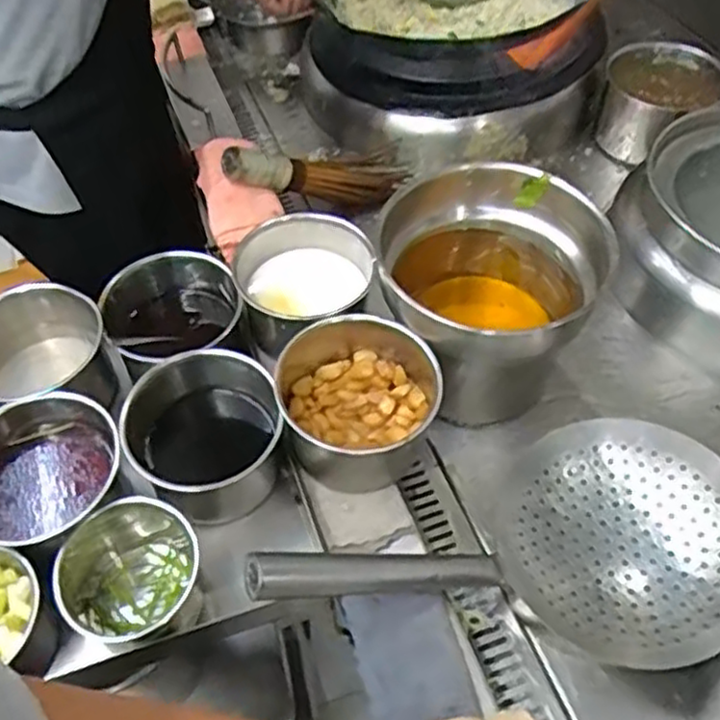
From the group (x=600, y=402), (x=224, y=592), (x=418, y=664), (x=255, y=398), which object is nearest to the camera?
(x=418, y=664)

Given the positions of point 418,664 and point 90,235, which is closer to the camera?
point 418,664

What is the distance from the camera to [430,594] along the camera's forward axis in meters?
0.666

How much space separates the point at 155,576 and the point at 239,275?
332 millimetres

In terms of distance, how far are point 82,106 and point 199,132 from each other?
238 mm

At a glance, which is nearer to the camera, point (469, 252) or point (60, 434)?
point (60, 434)

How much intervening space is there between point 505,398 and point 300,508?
262 mm

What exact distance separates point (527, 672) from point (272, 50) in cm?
101.2

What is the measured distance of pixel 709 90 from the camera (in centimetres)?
103.5

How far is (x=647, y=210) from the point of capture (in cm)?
91.6

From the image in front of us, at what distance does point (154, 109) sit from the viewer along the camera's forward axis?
38.97 inches

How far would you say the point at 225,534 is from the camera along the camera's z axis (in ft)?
2.448

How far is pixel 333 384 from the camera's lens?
765mm

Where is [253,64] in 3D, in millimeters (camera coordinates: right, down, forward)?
(-185, -515, 1226)

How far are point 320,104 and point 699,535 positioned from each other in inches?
30.81

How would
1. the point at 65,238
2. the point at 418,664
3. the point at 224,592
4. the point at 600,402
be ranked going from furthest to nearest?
the point at 65,238 > the point at 600,402 > the point at 224,592 > the point at 418,664

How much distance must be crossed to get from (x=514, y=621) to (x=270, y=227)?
0.485 metres

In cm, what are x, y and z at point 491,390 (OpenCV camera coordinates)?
(14.4, 3.3, 81.6)

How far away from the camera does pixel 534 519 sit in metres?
0.753

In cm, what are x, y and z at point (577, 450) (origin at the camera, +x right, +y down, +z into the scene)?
(22.2, 9.2, 77.1)

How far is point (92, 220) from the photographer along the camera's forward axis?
46.69 inches

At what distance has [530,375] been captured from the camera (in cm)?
80.4

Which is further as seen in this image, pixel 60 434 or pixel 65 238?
pixel 65 238
